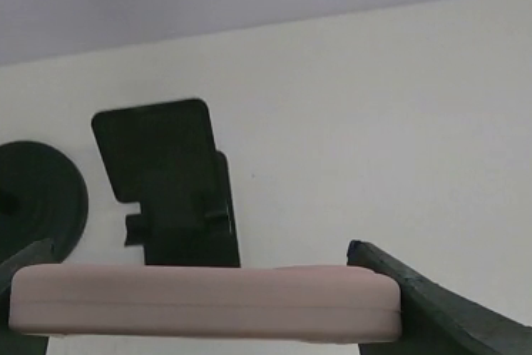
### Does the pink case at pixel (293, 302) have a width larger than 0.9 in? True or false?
false

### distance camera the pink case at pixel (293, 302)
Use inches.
4 in

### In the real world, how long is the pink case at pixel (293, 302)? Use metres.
0.07 m

